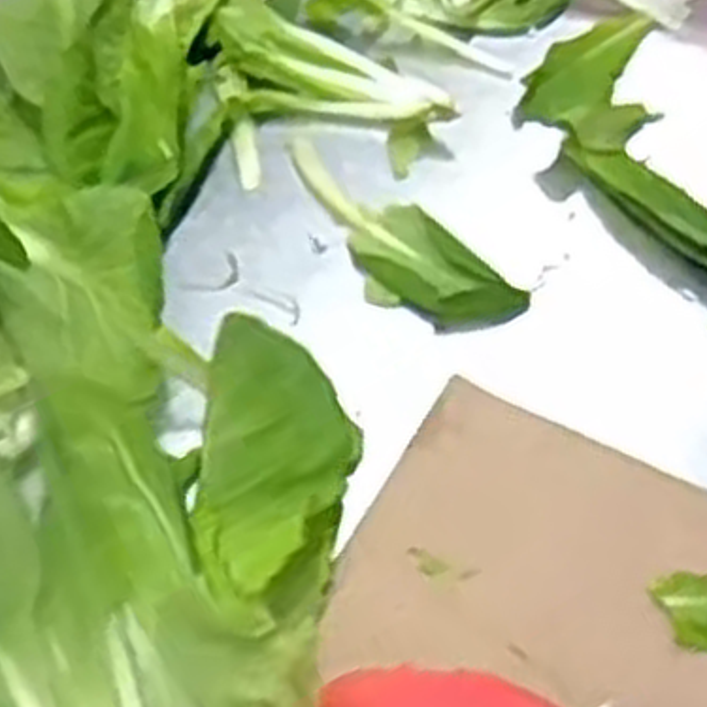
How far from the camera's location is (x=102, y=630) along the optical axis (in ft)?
1.63

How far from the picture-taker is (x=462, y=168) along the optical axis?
64.3 cm

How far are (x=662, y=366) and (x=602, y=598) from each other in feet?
0.36

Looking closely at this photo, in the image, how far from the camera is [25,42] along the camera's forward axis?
64.0 cm

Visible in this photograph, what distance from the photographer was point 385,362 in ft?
1.91

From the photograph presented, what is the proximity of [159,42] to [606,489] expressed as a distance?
282 millimetres

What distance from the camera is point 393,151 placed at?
0.65m

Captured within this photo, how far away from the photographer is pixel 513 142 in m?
0.65

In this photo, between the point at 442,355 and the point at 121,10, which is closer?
the point at 442,355

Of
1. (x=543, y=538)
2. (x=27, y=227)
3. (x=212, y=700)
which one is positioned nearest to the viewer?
(x=212, y=700)

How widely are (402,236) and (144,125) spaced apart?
12.0 centimetres

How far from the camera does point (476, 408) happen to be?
1.866ft

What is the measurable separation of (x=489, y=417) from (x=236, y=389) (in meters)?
0.10

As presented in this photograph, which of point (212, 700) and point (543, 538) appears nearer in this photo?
point (212, 700)

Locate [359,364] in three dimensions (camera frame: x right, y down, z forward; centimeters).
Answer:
(0.2, 0.5, 58.2)

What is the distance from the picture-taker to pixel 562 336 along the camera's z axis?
588mm

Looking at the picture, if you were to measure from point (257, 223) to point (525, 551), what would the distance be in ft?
0.62

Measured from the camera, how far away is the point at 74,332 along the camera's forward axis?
57.7 cm

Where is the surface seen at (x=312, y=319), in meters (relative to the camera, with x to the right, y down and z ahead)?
(-0.017, -0.014, 0.596)

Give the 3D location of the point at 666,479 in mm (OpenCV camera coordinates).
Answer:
(118, 48, 546)

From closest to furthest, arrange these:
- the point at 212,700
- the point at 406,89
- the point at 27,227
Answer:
the point at 212,700
the point at 27,227
the point at 406,89

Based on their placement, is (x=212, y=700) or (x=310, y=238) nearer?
(x=212, y=700)

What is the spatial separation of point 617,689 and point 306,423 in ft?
0.49
